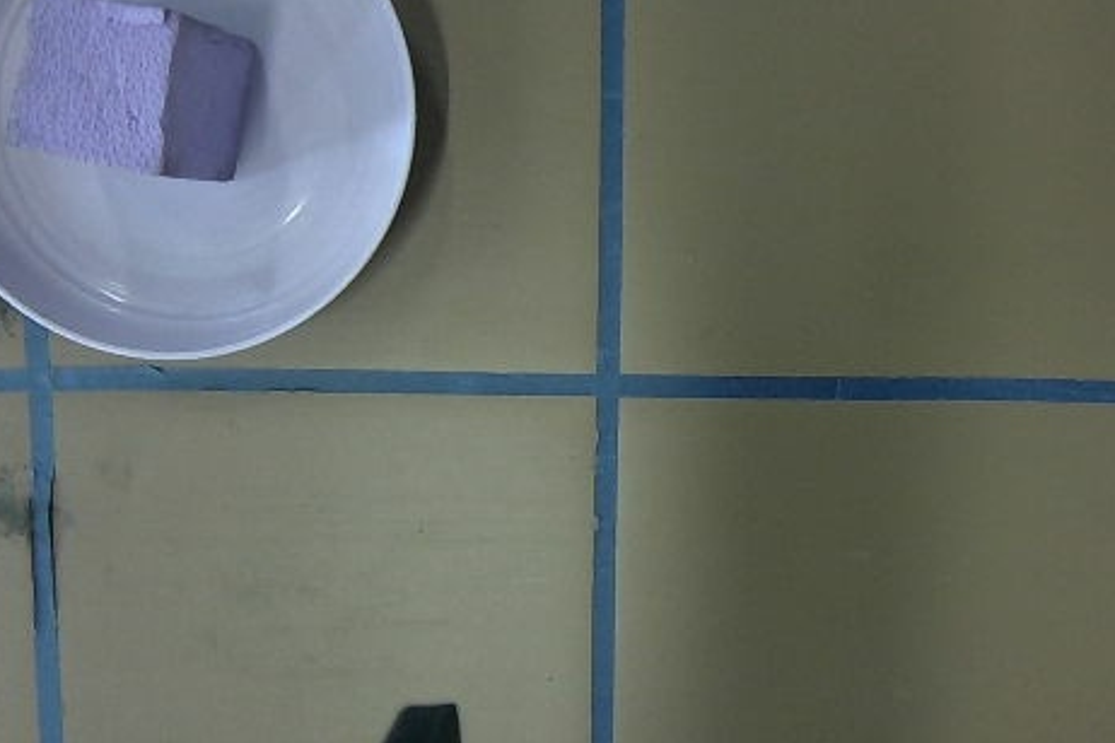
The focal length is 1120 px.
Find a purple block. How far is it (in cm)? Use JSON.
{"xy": [129, 85], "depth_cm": 39.6}
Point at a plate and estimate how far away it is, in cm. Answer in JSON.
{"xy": [138, 266], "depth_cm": 46.4}
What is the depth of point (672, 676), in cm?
48.7
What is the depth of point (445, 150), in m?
0.47
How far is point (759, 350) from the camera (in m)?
0.47
